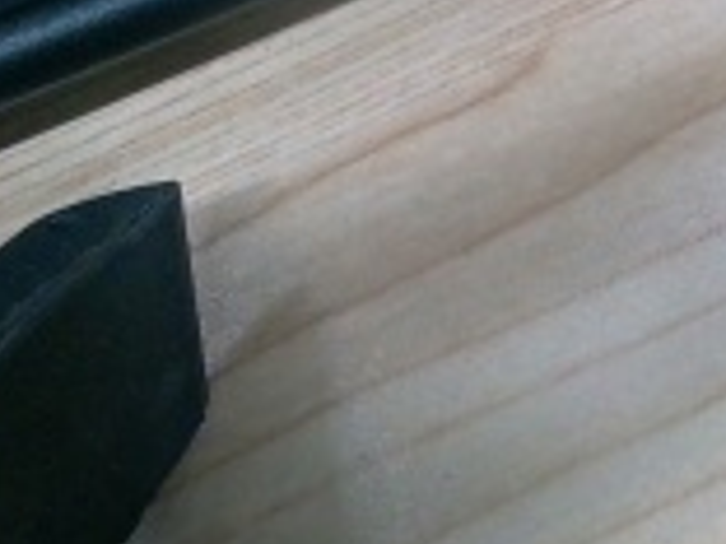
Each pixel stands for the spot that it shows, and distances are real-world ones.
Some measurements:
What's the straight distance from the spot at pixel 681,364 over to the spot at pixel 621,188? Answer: Roughly 25 millimeters
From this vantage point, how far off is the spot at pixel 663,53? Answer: Roughly 137 millimeters
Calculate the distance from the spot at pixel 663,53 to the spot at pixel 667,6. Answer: Roughly 8 millimeters
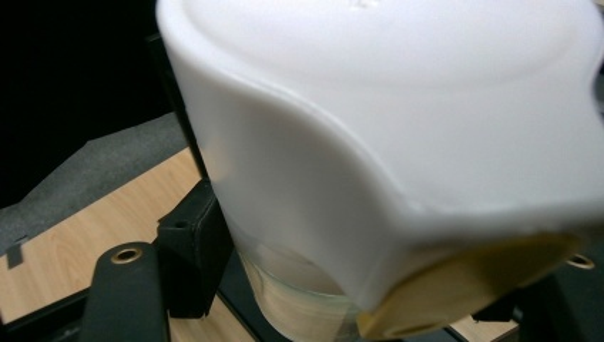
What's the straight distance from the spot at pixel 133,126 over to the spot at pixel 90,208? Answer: Roughly 984 millimeters
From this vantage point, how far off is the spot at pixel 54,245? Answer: Roughly 487 millimeters
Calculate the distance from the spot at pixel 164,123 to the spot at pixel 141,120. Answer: Roughly 98 millimeters
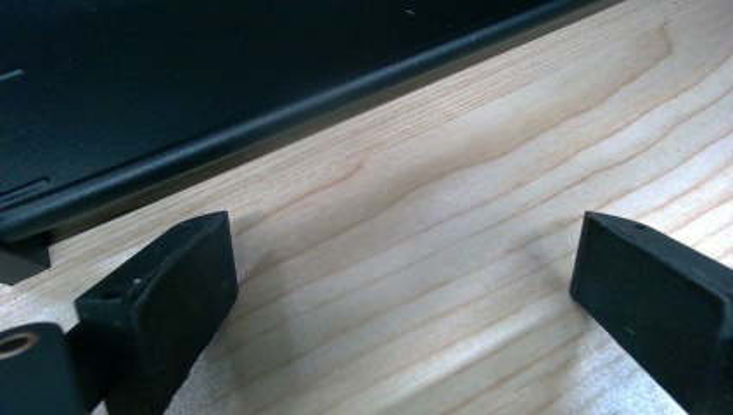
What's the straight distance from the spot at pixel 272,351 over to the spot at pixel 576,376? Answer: Roughly 96 millimeters
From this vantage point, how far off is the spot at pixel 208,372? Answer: Roughly 115 millimeters
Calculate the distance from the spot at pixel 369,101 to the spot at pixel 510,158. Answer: Roughly 61 millimeters
